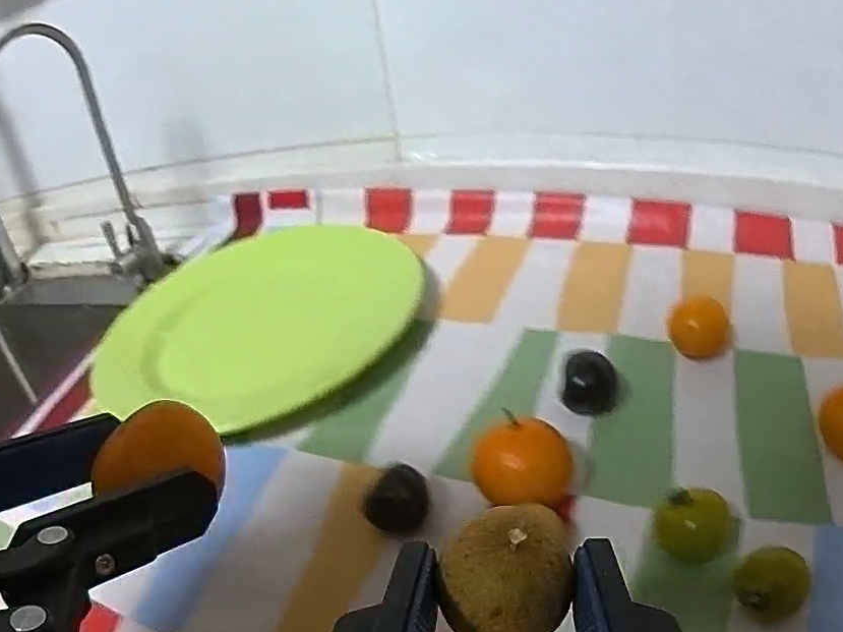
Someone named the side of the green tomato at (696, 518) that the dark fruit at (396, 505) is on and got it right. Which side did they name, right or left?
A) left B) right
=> A
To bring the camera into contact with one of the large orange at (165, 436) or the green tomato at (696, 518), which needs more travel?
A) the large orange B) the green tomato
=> B
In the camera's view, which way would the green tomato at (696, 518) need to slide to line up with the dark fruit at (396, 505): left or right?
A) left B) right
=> A
